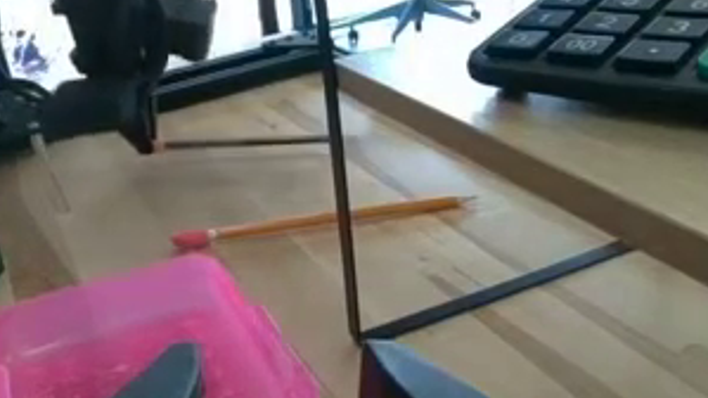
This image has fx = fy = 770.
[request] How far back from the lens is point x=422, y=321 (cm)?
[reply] 40.5cm
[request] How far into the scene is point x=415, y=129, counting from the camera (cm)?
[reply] 28.1cm
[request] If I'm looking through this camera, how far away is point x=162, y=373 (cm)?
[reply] 9.0cm
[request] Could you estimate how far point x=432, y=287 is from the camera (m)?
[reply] 0.433m
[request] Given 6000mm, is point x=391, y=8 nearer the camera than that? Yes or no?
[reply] yes
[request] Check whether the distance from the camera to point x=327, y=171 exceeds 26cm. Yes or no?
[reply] yes
